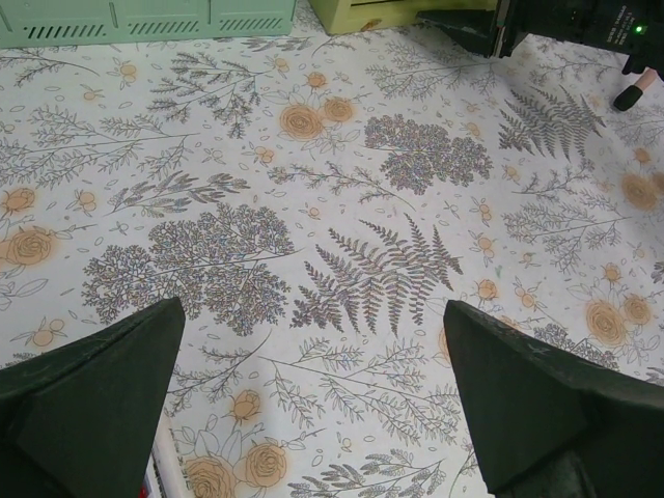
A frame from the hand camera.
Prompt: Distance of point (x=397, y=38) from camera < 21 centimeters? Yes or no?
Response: No.

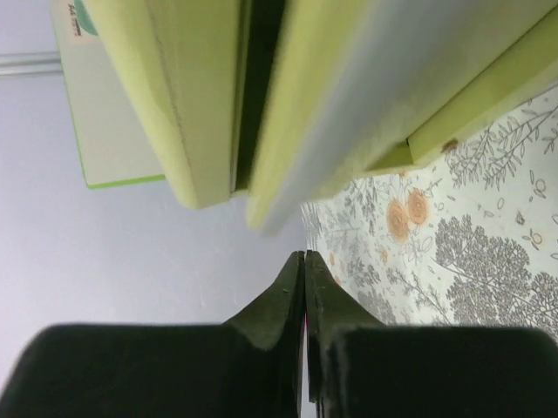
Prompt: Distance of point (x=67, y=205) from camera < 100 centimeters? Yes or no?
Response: Yes.

